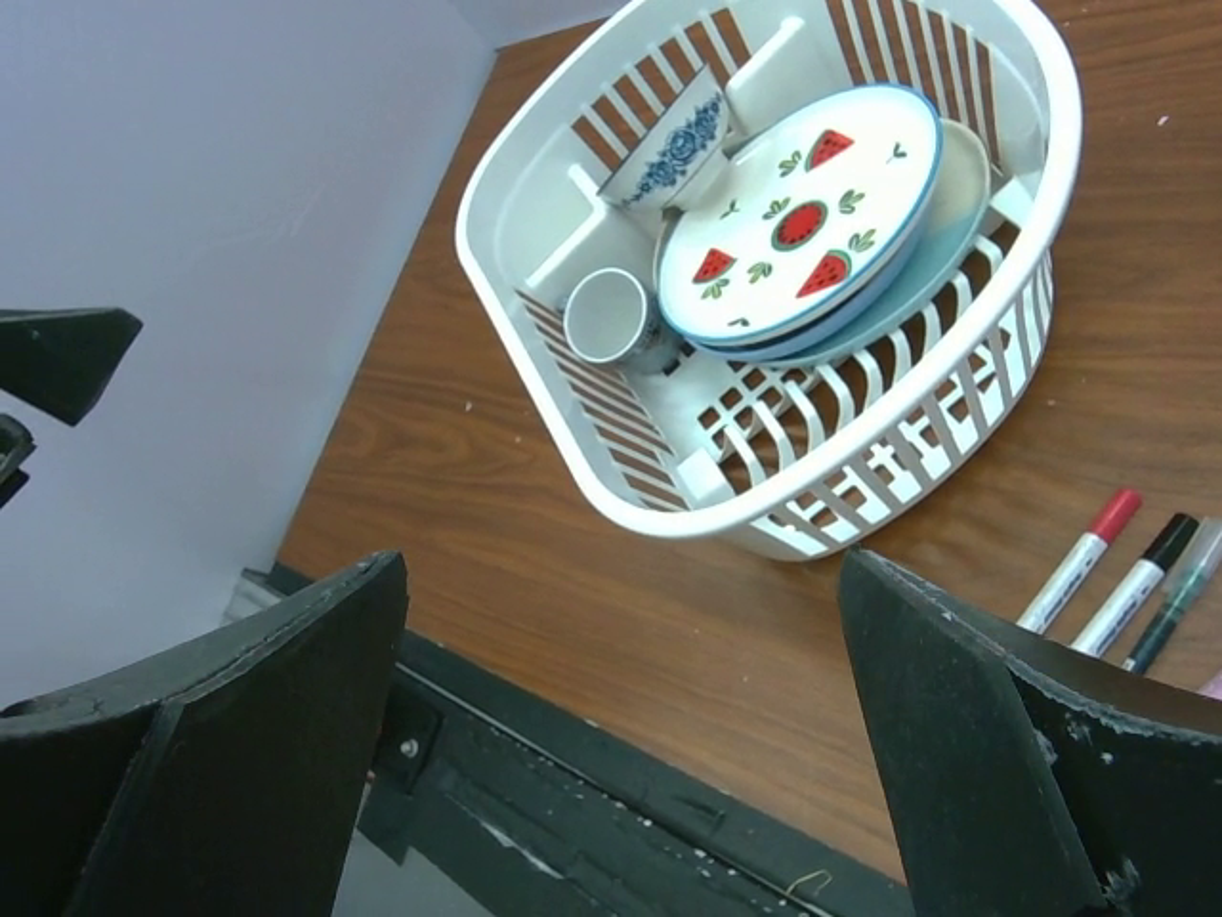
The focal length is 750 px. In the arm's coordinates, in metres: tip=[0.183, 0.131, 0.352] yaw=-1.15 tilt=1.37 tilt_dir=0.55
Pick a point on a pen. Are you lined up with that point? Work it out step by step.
Pen: pixel (1114, 616)
Where the gripper would land if lowered vertically: (981, 731)
Error right in the image ≈ 0.076 m
Error up in the image ≈ 0.049 m
Image right, in the arm's axes = (cos(yaw), sin(yaw)) = (cos(-1.15), sin(-1.15)) = (0.408, -0.913)
Image up, in the arm's axes = (-sin(yaw), cos(yaw)) = (0.913, 0.408)
Move = error right × image right + error up × image up = 0.076 × (0.408, -0.913) + 0.049 × (0.913, 0.408) = (0.076, -0.049) m
New position = tip + move = (0.183, 0.131) + (0.076, -0.049) = (0.259, 0.082) m
Distance to move = √(0.076² + (-0.049)²) = 0.090 m
Lined up (within 0.02 m)? 0.090 ≥ 0.02, so no
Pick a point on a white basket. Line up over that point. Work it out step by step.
White basket: pixel (680, 463)
Where the gripper would land if lowered vertically: (981, 731)
Error right in the image ≈ -0.145 m
Error up in the image ≈ 0.178 m
Image right, in the arm's axes = (cos(yaw), sin(yaw)) = (cos(-1.15), sin(-1.15)) = (0.408, -0.913)
Image up, in the arm's axes = (-sin(yaw), cos(yaw)) = (0.913, 0.408)
Move = error right × image right + error up × image up = -0.145 × (0.408, -0.913) + 0.178 × (0.913, 0.408) = (0.103, 0.205) m
New position = tip + move = (0.183, 0.131) + (0.103, 0.205) = (0.286, 0.336) m
Distance to move = √(0.103² + 0.205²) = 0.229 m
Lined up before moving (within 0.02 m)? 0.229 ≥ 0.02, so no
